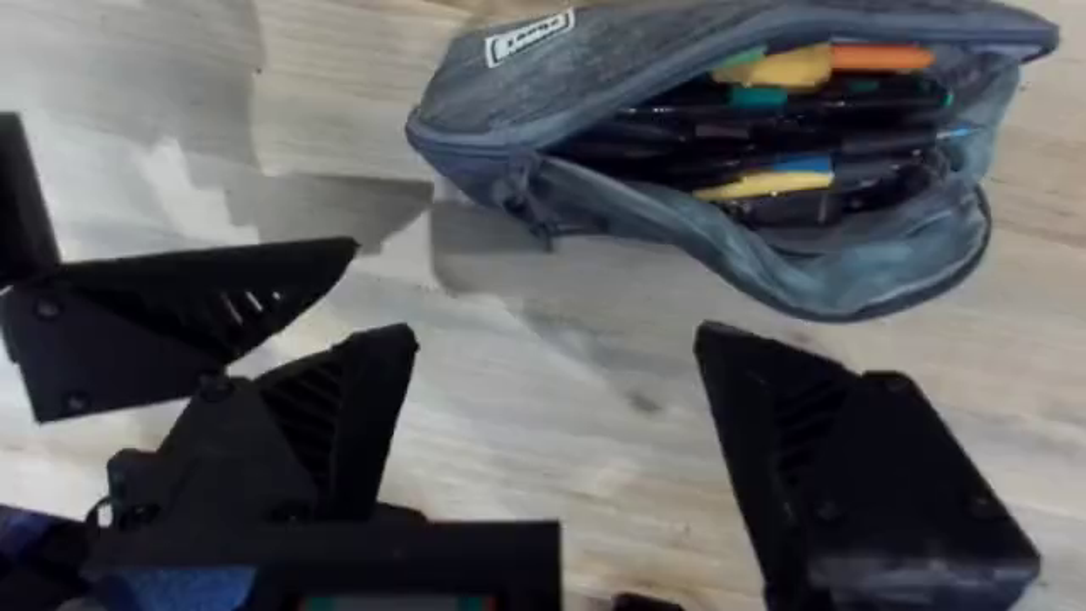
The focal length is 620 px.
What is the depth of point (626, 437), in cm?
35.5
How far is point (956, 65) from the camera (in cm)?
24.5
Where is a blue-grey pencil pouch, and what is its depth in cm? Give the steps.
Pixel: (713, 162)
Edge pixels: (425, 161), (991, 161)
Size in pixels = 991 - 425 = 566 px
True size ≈ 22.5 cm
Depth = focal length × true size / size in pixels = 620 × 22.5 / 566 = 24.6 cm
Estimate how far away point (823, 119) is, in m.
0.250
